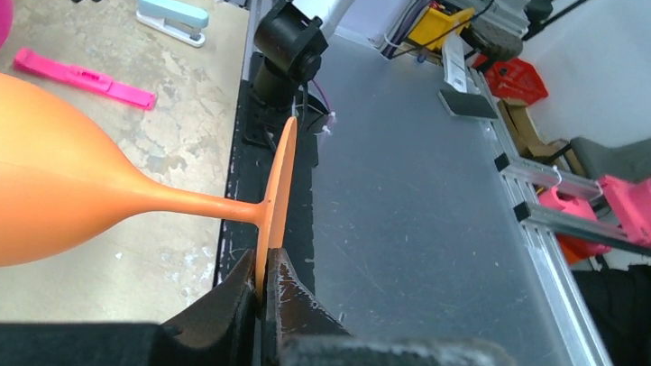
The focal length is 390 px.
**From this vantage point, how far off is the stapler? A rough figure will do.**
The depth is 57 centimetres.

**How wide is the stapler, so I know how far to open the claw? A rough figure will do.**
5 centimetres or so.

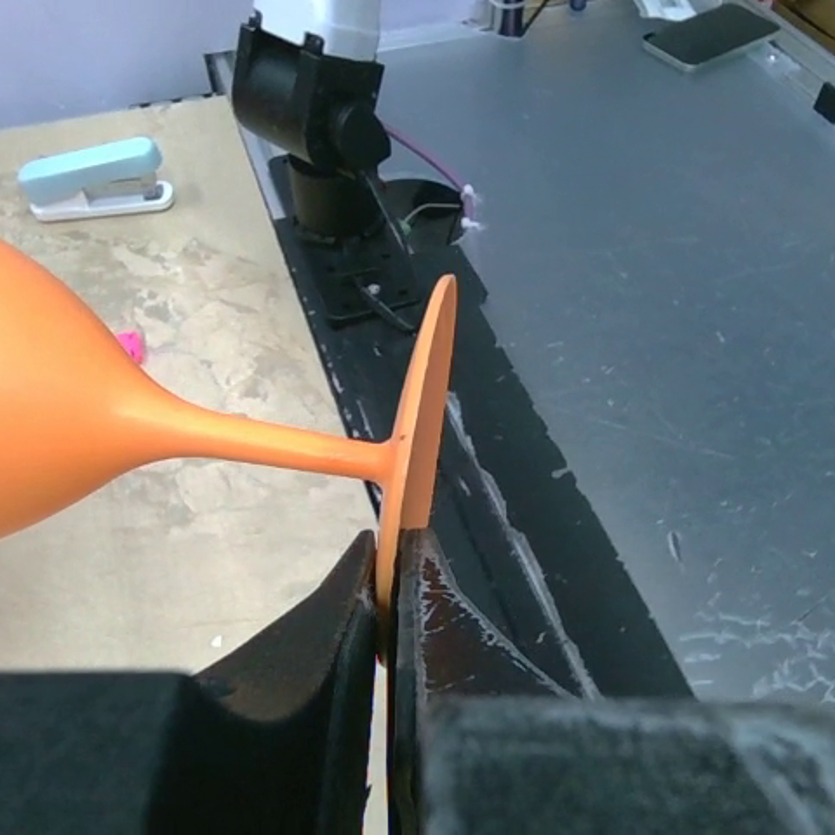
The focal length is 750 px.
**From this vantage point, how far off is the stapler located at 100,181? A rough figure will do.**
The depth is 56 centimetres.

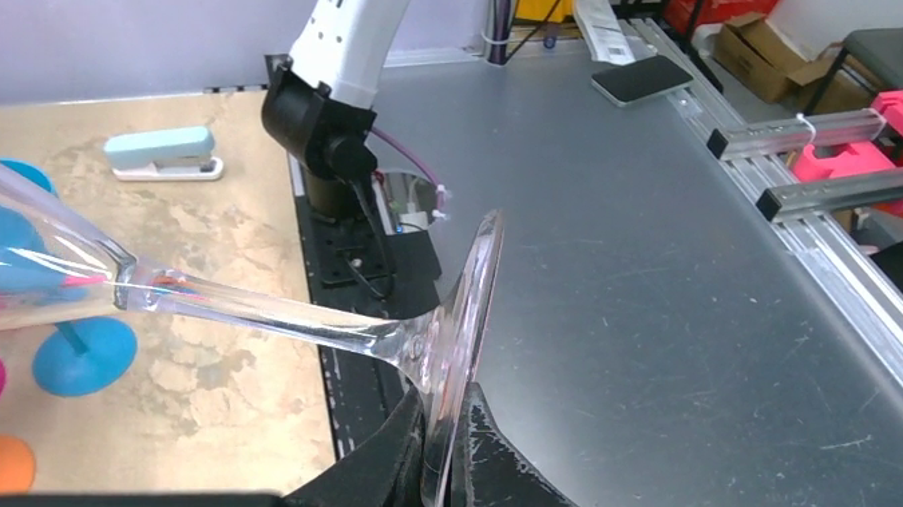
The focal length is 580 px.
**From this vantage point, how far off is the stapler? A rough figure will do.**
The depth is 57 centimetres.

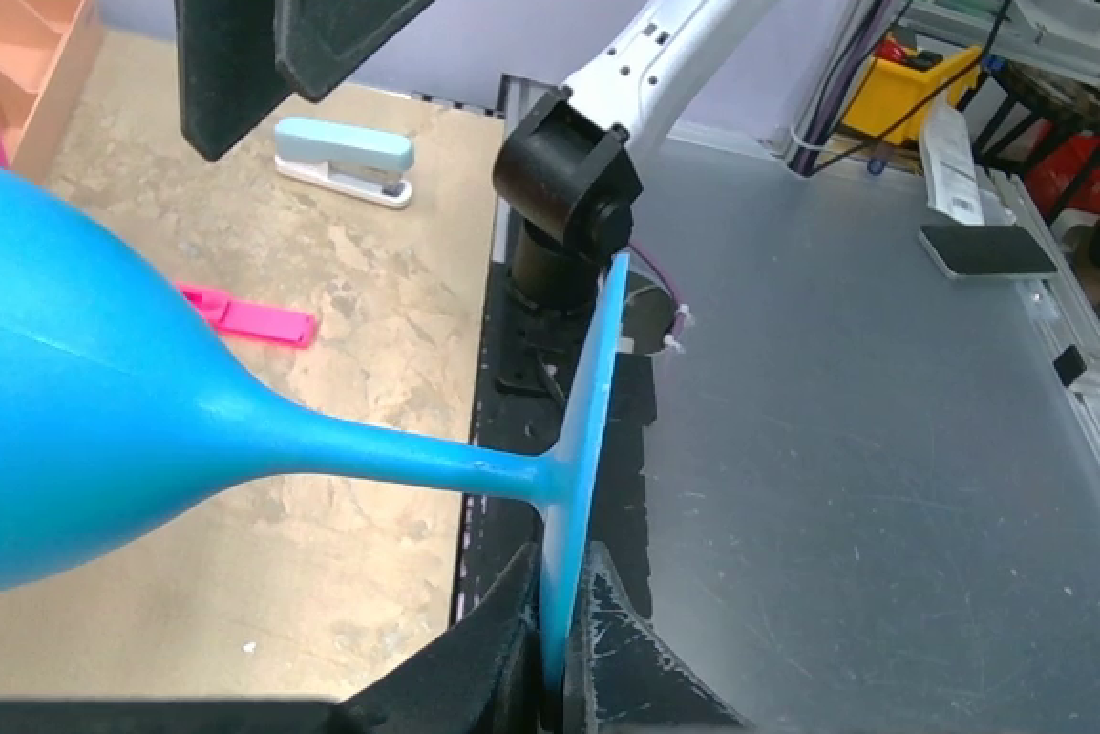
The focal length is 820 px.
**From this vantage point, how far off is the stapler? A rough figure will do.**
The depth is 62 centimetres.

